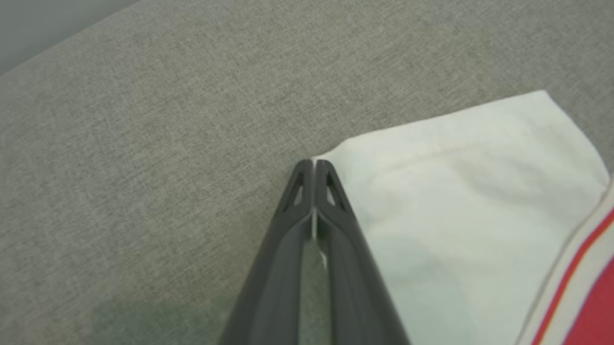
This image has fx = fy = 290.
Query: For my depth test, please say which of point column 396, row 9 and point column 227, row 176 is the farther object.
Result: point column 396, row 9
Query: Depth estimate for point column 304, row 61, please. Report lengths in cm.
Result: 13.3
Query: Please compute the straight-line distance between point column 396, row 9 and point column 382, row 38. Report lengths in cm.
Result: 2.1
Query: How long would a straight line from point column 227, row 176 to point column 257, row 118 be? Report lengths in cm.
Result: 2.9
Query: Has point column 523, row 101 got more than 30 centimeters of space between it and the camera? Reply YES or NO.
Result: NO.
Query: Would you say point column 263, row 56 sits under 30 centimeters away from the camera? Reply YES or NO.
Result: YES.
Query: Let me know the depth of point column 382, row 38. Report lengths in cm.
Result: 13.7
